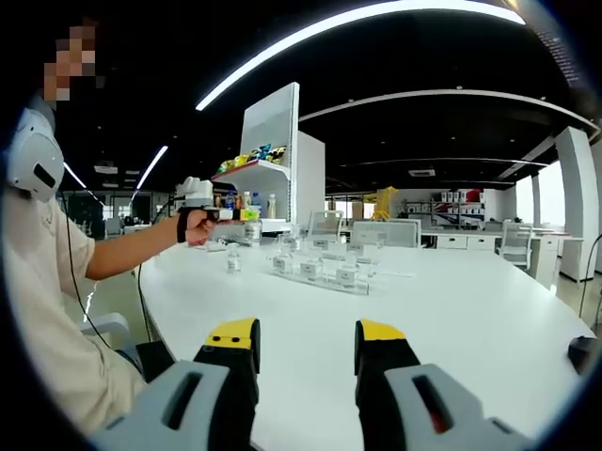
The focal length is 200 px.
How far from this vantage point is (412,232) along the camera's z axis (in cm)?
114.6

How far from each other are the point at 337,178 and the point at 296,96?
3.993 m

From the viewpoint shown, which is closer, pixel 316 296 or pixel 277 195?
pixel 316 296

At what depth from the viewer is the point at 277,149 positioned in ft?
4.507

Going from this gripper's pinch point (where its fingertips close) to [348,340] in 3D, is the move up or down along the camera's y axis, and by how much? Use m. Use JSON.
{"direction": "down", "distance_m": 0.112}

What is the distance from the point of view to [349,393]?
147 mm

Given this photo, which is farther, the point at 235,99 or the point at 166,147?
the point at 166,147

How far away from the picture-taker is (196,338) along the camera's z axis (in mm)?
226

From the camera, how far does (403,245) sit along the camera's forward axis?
1.164 metres

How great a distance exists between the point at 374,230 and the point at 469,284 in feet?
2.954

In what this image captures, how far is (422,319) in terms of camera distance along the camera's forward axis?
28.0cm

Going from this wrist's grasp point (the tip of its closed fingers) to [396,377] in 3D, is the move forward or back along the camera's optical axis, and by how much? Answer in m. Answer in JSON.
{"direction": "back", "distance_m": 0.076}

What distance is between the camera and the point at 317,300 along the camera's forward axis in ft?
1.352

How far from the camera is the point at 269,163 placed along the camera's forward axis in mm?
1235

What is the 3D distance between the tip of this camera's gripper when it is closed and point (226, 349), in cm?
7.4

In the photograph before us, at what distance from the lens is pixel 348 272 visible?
45.8 cm

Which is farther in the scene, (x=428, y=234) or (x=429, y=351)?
(x=428, y=234)

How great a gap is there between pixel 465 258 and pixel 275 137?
1.541 m

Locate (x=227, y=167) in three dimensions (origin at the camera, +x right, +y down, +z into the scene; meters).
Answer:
(-0.695, -0.508, 1.557)

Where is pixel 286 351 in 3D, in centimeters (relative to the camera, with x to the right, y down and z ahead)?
(-2.9, 16.9, 22.7)

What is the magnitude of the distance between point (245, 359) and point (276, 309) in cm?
31.2

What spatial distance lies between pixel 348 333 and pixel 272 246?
0.952 metres

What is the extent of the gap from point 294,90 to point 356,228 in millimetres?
1239

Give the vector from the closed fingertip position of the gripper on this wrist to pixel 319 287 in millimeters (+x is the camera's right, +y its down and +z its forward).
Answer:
(18, 101, 360)

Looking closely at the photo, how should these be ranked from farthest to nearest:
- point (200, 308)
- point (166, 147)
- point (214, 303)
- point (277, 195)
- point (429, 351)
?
1. point (166, 147)
2. point (277, 195)
3. point (214, 303)
4. point (200, 308)
5. point (429, 351)

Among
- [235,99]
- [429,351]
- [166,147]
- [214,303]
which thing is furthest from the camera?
[166,147]

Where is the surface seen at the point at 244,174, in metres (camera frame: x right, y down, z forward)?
(-0.473, -0.388, 1.385)
